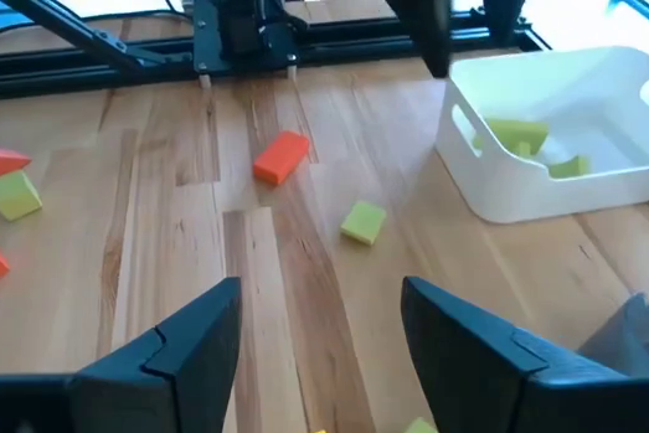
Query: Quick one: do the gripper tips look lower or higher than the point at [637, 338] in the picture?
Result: higher
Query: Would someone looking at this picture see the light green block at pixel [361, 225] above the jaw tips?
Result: yes
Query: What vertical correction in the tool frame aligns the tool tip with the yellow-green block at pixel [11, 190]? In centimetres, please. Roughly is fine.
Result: 4 cm down
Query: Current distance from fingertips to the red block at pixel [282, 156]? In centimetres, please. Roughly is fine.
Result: approx. 30 cm
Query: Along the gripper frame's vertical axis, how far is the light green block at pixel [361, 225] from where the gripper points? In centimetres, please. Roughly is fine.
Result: 6 cm down
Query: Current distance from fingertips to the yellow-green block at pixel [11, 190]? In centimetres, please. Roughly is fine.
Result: approx. 36 cm
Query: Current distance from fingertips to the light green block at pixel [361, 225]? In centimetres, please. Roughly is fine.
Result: approx. 24 cm
